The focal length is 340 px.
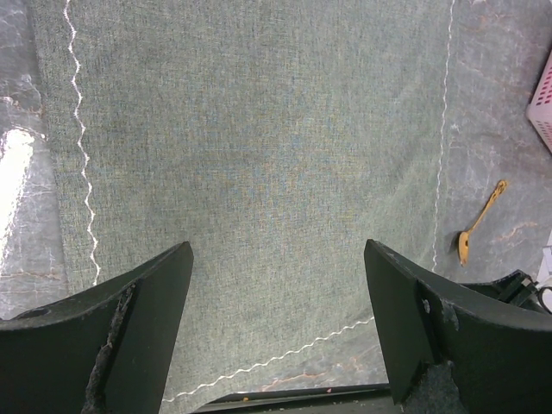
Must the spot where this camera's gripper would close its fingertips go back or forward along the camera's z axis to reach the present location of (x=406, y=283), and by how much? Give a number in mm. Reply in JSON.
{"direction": "back", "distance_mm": 48}

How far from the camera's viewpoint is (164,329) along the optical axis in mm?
115

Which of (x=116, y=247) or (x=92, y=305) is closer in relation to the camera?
(x=92, y=305)

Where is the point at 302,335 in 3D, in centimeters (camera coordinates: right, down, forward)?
(2.6, 15.2, 40.4)

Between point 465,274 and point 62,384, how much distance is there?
641 mm

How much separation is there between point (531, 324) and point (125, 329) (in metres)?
0.090

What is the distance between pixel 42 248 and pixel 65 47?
0.149 metres

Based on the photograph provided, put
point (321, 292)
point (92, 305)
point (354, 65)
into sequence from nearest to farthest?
point (92, 305), point (354, 65), point (321, 292)

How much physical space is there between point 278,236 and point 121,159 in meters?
0.171

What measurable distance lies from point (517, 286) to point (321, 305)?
26.6 centimetres

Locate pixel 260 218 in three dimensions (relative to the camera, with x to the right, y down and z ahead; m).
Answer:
(-0.021, 0.011, 0.348)

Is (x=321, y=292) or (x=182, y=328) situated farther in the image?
(x=321, y=292)

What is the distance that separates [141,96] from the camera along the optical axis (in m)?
0.271

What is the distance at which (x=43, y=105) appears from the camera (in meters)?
0.239

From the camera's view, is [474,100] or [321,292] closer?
[321,292]

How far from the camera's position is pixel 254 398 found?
0.385 m

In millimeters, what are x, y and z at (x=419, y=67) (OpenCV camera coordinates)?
(182, -185, 440)

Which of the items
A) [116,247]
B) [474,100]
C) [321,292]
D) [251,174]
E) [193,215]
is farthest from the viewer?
[474,100]

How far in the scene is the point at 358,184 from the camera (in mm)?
413

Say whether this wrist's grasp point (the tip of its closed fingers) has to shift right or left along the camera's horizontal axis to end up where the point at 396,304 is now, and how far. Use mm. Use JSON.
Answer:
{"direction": "right", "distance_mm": 40}

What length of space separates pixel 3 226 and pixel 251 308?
22.7 cm

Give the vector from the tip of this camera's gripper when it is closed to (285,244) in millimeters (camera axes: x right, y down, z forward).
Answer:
(6, 21, 221)

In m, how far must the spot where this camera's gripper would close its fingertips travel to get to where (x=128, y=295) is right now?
0.071

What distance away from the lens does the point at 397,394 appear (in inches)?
4.36

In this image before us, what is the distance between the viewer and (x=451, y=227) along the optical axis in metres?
0.538

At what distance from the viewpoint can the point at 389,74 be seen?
0.412 m

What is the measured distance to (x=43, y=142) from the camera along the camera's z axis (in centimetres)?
24.2
